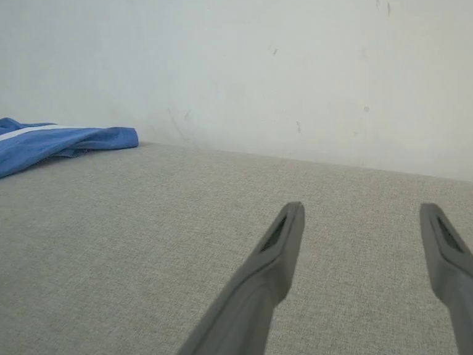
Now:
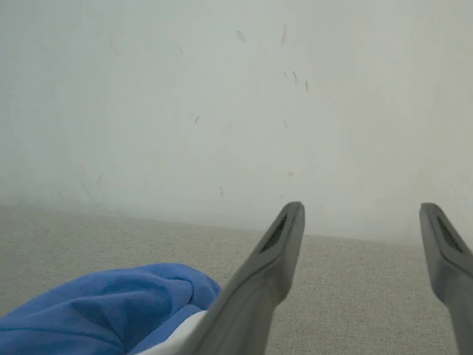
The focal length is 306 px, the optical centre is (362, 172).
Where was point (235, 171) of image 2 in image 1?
[312, 105]
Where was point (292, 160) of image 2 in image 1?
[369, 94]
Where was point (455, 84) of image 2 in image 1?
out of view
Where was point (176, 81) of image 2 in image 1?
[254, 11]
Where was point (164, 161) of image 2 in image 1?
[244, 96]
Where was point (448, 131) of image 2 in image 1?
out of view
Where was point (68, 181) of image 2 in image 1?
[160, 117]
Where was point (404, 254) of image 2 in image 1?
out of view
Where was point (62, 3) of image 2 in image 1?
out of view
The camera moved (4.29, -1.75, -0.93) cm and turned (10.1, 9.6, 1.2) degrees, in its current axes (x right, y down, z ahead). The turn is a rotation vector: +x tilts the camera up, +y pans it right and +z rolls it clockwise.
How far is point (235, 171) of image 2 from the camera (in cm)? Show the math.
Same point in image 1: (312, 105)
Lens distortion: small
Without the rotation = (312, 105) rotated by (-10.1, -9.6, -1.2) degrees = (258, 160)
Parallax in x = 258 - 235 = 23 px
Pixels from centre = 258 - 362 = -104 px
Depth = (focal length · move right - pixels from centre · move ahead) / parallax = (306 · 4.29 - (-104) · (-0.93)) / 23 = (1312.74 - 96.72) / 23 = 1216.02 / 23 = 52.9 cm
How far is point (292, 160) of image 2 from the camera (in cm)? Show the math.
Same point in image 1: (369, 94)
Lens distortion: small
Without the rotation = (369, 94) rotated by (-10.1, -9.6, -1.2) degrees = (317, 150)
Parallax in x = 317 - 292 = 25 px
Pixels from centre = 317 - 362 = -45 px
Depth = (focal length · move right - pixels from centre · move ahead) / parallax = (306 · 4.29 - (-45) · (-0.93)) / 25 = (1312.74 - 41.85) / 25 = 1270.89 / 25 = 50.8 cm
